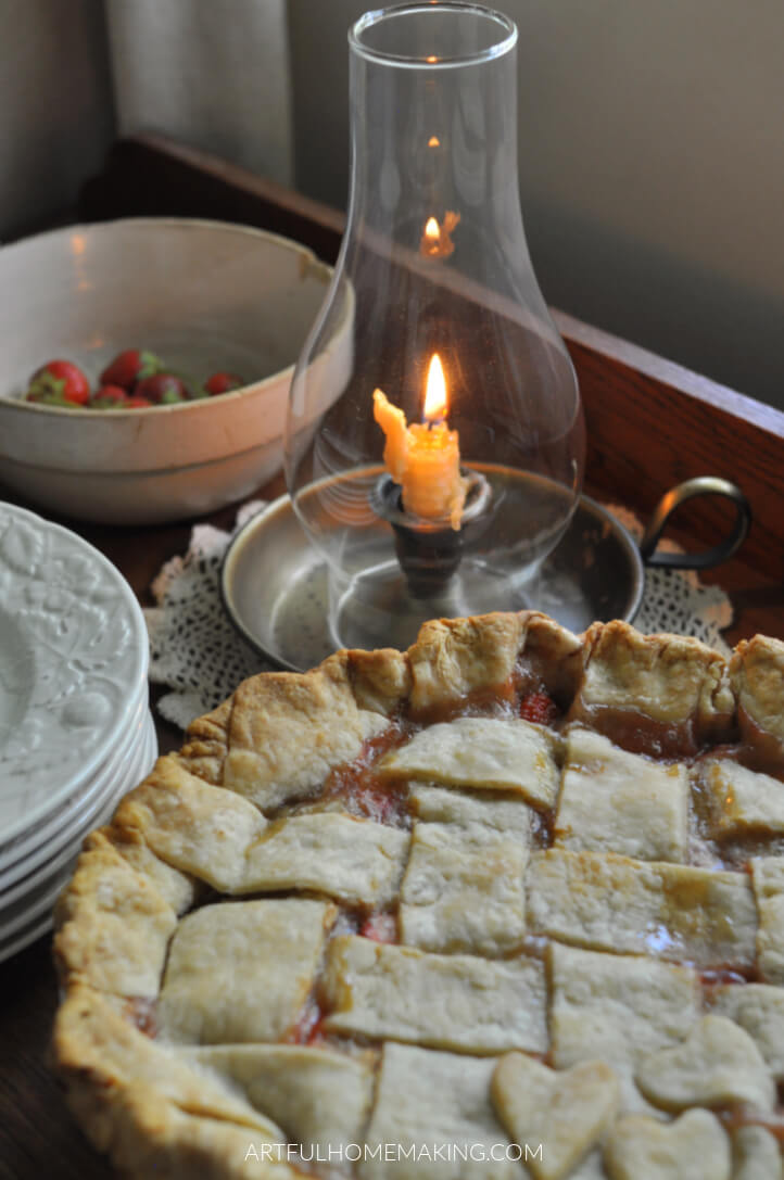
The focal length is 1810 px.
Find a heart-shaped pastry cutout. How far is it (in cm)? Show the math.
Pixel: (708, 1069)
Endpoints: (636, 1074), (767, 1066)
Span in the image = √((767 - 636)² + (1074 - 1066)²) = 131 px
Physical span ≈ 3.7 cm
Distance from the camera = focal length × physical span / span in the image = 1810 × 3.7 / 131 = 51.1 cm
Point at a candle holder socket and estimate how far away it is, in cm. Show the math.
Pixel: (432, 536)
Endpoints: (403, 571), (480, 472)
Span in the image = √((480 - 403)² + (571 - 472)²) = 125 px
Physical span ≈ 4.9 cm
Distance from the camera = focal length × physical span / span in the image = 1810 × 4.9 / 125 = 71.0 cm
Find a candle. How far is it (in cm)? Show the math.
Pixel: (424, 453)
Endpoints: (433, 353), (438, 519)
Span in the image = √((438 - 433)² + (519 - 353)²) = 166 px
Physical span ≈ 6.3 cm
Distance from the camera = focal length × physical span / span in the image = 1810 × 6.3 / 166 = 68.7 cm
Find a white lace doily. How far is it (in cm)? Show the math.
Pixel: (229, 661)
Endpoints: (149, 633), (725, 595)
Span in the image = √((725 - 149)² + (633 - 595)²) = 577 px
Physical span ≈ 23.7 cm
Distance from the camera = focal length × physical span / span in the image = 1810 × 23.7 / 577 = 74.3 cm
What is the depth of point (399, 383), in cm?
67.8
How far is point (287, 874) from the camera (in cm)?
55.1
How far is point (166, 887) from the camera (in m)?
0.551
